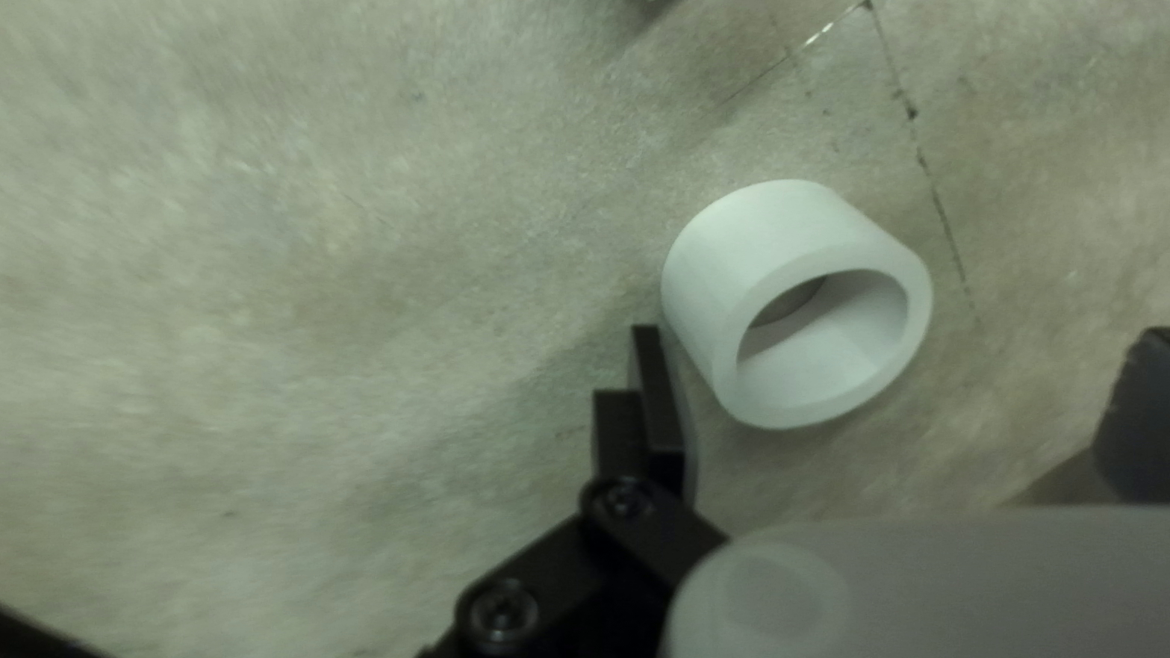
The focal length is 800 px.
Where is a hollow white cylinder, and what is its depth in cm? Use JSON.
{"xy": [729, 273], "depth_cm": 21.2}
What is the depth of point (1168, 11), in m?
0.241
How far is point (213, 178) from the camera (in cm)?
19.2
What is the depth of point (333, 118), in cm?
19.3
